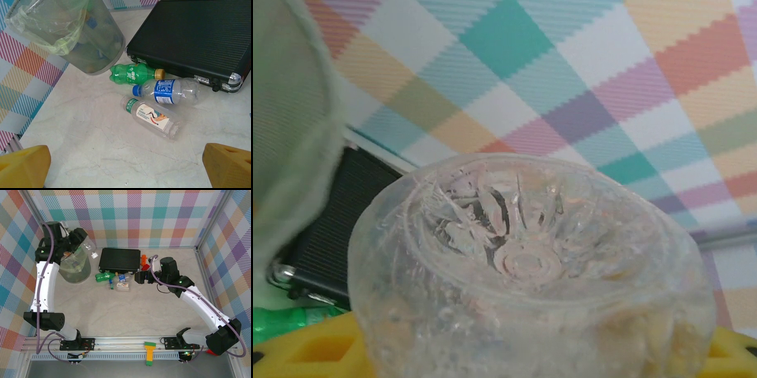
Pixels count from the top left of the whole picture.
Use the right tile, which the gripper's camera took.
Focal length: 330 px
- camera range to the spot at pixel [413, 155]: 0.615 metres
- the spot at pixel [326, 252] z-depth: 0.387 metres
- the spot at pixel [323, 75] camera range: 0.220 metres
